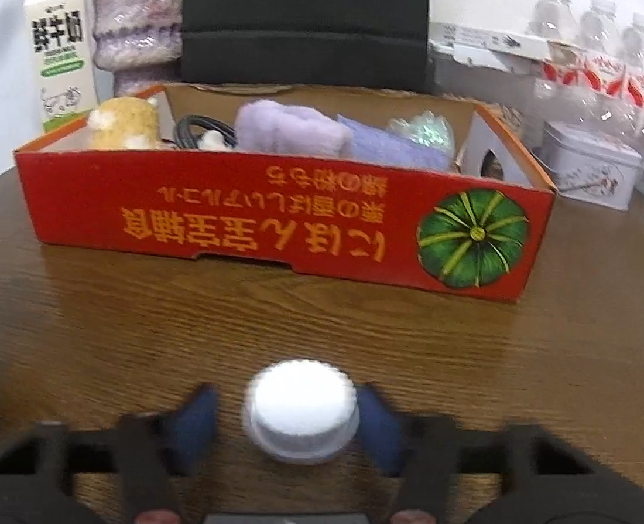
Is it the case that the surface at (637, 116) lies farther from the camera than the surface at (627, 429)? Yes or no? yes
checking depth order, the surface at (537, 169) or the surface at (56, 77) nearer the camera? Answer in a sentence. The surface at (537, 169) is in front.
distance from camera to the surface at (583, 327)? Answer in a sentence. It's 0.219 metres away.
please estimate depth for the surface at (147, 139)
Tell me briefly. About 0.280 metres.
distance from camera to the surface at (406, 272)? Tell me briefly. Maybe 0.234 metres.
